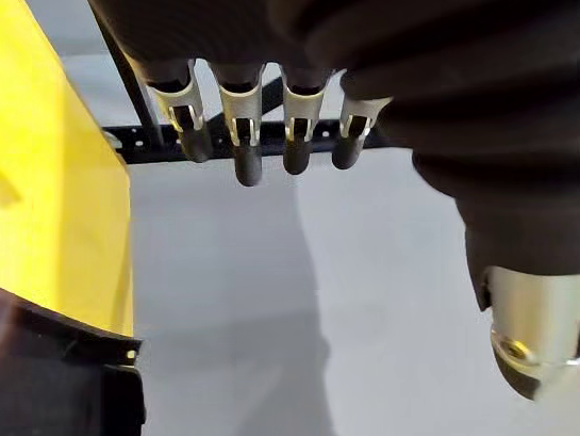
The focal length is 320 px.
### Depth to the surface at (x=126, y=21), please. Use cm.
6.8

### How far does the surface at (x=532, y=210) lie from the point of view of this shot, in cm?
7.8

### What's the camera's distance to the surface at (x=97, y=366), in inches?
8.7

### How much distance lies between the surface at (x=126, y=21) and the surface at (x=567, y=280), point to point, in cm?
17.8

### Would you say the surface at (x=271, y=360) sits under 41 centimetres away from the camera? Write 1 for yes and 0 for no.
0

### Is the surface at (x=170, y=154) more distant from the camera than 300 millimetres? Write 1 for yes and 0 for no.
1

